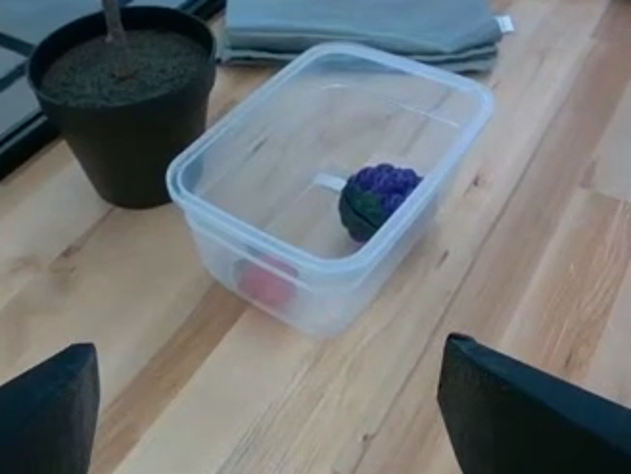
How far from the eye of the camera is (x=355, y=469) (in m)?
0.307

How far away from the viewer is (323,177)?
45.1 centimetres

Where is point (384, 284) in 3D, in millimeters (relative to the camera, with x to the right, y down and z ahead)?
(40, 29, 389)

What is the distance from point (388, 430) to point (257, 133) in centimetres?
18.9

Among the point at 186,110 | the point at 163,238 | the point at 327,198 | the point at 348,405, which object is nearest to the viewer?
the point at 348,405

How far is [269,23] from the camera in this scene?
1.785ft

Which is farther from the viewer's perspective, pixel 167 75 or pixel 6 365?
pixel 167 75

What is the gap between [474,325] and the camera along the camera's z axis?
1.214 feet

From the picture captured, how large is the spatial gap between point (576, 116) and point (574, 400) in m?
0.463

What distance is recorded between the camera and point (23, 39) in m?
2.243

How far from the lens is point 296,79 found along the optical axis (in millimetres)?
392

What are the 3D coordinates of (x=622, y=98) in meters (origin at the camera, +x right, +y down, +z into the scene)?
(0.229, -0.105, 0.522)

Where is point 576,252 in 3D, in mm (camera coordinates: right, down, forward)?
(156, 10, 412)

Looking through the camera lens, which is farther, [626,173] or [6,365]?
[626,173]

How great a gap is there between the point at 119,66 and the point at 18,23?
2311mm

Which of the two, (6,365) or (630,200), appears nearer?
(6,365)

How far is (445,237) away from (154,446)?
0.735 ft

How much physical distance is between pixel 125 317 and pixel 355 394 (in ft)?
0.463

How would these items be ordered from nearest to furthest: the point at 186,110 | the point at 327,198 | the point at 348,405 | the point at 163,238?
1. the point at 348,405
2. the point at 186,110
3. the point at 163,238
4. the point at 327,198

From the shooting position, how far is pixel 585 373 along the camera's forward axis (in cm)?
35.2

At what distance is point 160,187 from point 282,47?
7.80 inches

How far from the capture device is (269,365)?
1.129ft

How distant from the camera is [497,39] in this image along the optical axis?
0.549m
